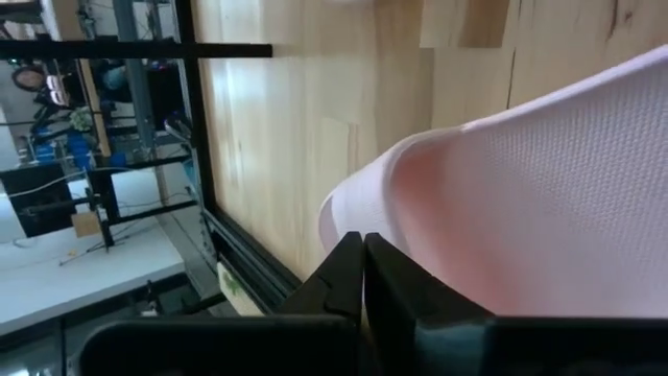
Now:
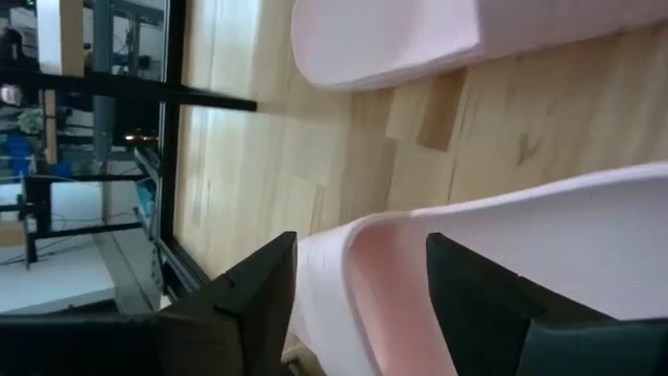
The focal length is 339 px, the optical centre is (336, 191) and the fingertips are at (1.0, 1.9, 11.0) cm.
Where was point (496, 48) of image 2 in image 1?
out of view
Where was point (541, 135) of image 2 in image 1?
out of view
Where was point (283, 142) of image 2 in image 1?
[306, 85]
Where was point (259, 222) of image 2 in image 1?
[294, 176]
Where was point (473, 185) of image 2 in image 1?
[540, 80]
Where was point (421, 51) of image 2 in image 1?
out of view
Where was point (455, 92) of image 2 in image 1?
out of view
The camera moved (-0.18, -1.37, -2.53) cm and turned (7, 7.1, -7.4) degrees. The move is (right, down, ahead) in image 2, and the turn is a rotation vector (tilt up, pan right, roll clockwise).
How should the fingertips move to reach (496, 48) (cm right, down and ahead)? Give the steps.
In image 1: out of view, so can't triangulate
Estimated depth ~ 13.5 cm
Right of the camera = (x - centre x) * depth / focal length = (496 - 336) * 13.5 / 339 = 6.4 cm
Down from the camera = (y - centre y) * depth / focal length = (48 - 191) * 13.5 / 339 = -5.7 cm
Offset = (right, down, depth) - fingertips = (6.4, -5.7, 13.5) - (1.0, 1.9, 11.0) = (5.4, -7.6, 2.5) cm
Between the fingers? no
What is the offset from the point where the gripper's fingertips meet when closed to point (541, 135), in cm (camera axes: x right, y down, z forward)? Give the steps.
In image 1: out of view, so can't triangulate
Estimated depth ~ 14.9 cm
Right of the camera = (x - centre x) * depth / focal length = (541 - 336) * 14.9 / 339 = 9.0 cm
Down from the camera = (y - centre y) * depth / focal length = (135 - 191) * 14.9 / 339 = -2.5 cm
Offset = (right, down, depth) - fingertips = (9.0, -2.5, 14.9) - (1.0, 1.9, 11.0) = (8.0, -4.4, 3.9) cm
Between the fingers? no
